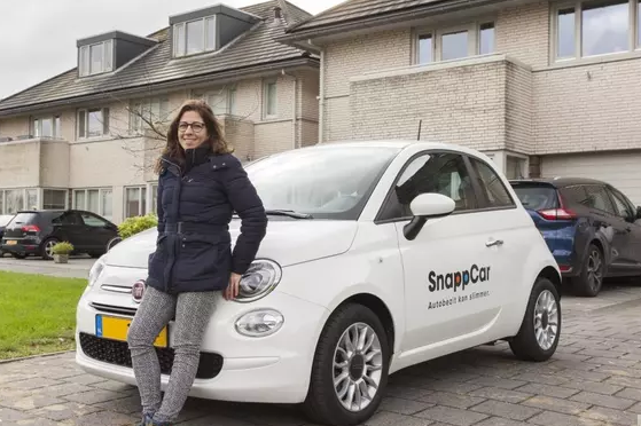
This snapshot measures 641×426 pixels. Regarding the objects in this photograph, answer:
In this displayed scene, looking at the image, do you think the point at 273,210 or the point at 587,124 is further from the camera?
the point at 587,124

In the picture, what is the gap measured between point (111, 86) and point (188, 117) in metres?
25.2

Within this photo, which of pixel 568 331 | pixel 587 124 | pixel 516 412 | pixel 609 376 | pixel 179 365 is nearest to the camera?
pixel 179 365

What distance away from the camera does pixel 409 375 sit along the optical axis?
222 inches

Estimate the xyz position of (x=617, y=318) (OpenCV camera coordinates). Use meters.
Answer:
(3.38, 1.21, 8.93)

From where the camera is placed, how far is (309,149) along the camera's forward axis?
565 cm

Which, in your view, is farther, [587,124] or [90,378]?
[587,124]

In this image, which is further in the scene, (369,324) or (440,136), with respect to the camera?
(440,136)

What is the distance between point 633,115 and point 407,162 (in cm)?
1135

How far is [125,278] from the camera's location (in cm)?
427

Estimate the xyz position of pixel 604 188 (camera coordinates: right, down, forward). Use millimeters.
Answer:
(4403, -386, 12099)

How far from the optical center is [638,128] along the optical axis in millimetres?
14917

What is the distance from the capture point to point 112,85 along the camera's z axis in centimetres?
2789

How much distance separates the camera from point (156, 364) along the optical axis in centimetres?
386

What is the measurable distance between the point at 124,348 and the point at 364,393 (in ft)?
4.53

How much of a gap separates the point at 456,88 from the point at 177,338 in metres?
13.2

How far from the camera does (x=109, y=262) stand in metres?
4.48

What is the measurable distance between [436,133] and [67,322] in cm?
1033

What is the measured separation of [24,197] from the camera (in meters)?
29.6

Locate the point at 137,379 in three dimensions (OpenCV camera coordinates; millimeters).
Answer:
(-933, 848, 3846)

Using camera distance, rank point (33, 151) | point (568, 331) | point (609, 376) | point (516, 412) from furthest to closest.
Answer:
point (33, 151) → point (568, 331) → point (609, 376) → point (516, 412)

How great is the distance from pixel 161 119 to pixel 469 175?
20.7 m

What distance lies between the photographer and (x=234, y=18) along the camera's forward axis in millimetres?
27023
